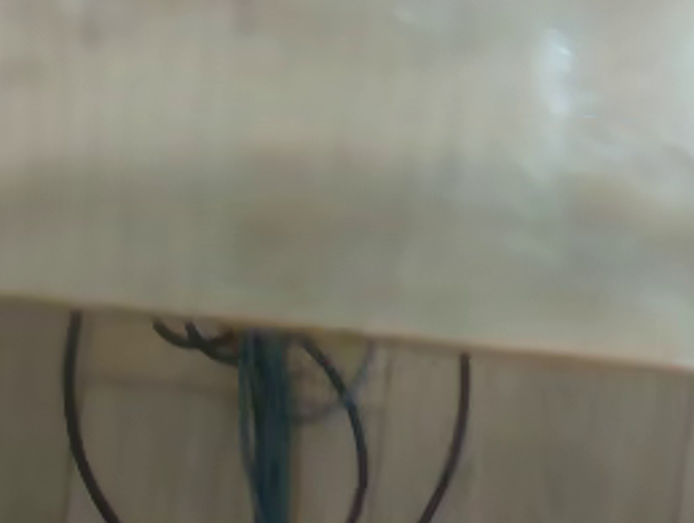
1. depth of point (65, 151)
Approximately 310 millimetres.
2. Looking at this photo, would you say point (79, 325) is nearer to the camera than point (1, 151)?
No.
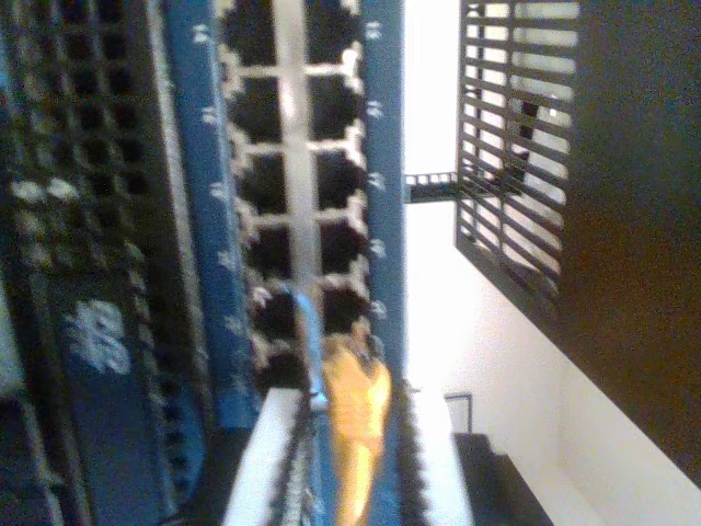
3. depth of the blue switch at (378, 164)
Approximately 133 millimetres.
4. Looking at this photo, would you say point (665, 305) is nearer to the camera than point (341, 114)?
No.
